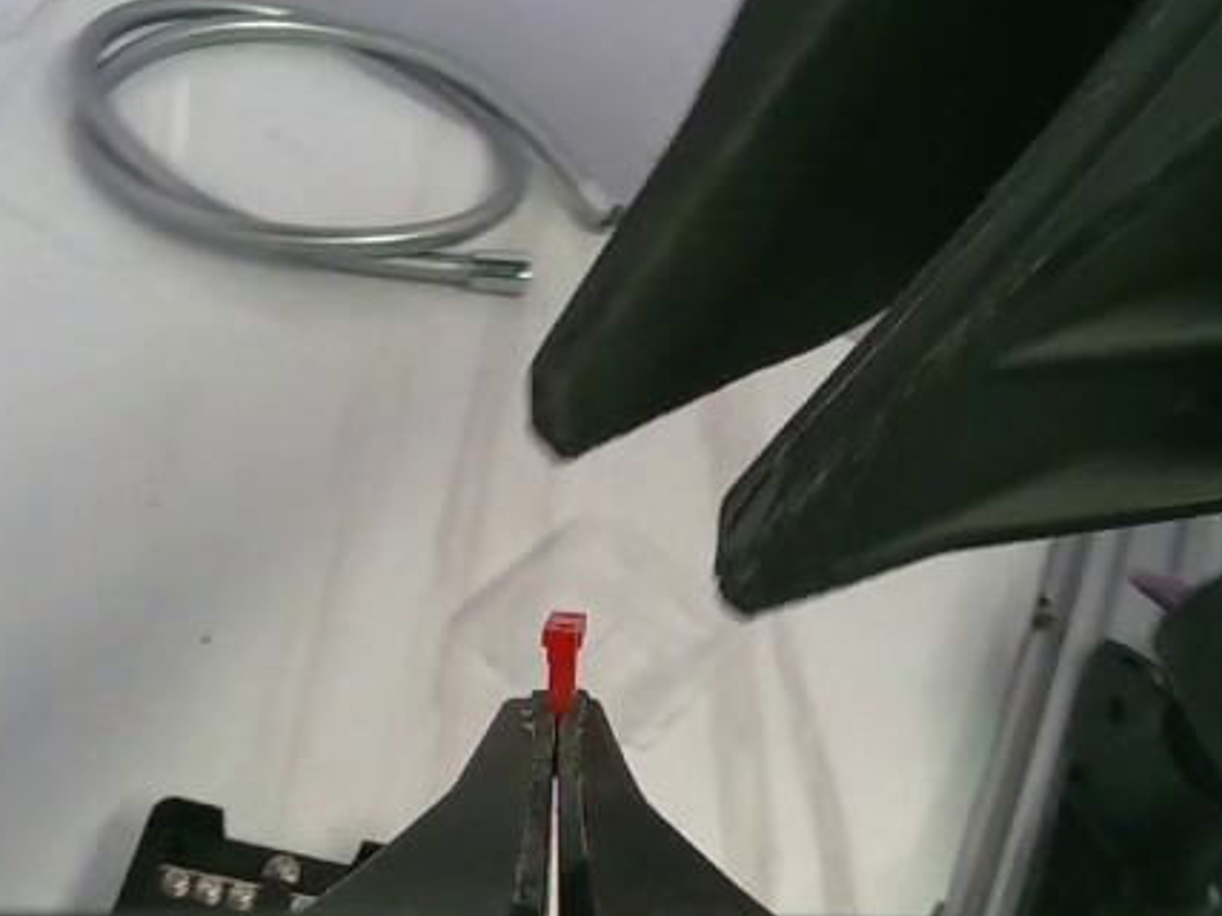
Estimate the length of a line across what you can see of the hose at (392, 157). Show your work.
True size ≈ 28.8 cm
Endpoints: (72, 93), (611, 201)
Apparent size = √((611 - 72)² + (201 - 93)²) = 550 px
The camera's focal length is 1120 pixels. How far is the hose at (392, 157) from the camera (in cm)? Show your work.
Distance = focal length · true size / apparent size = 1120 · 28.8 / 550 = 58.6 cm
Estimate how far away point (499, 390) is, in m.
0.532
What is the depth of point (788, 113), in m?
0.129
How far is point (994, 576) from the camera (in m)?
0.536
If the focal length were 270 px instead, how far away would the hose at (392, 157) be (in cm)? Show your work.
Distance = focal length · true size / apparent size = 270 · 28.8 / 550 = 14.1 cm
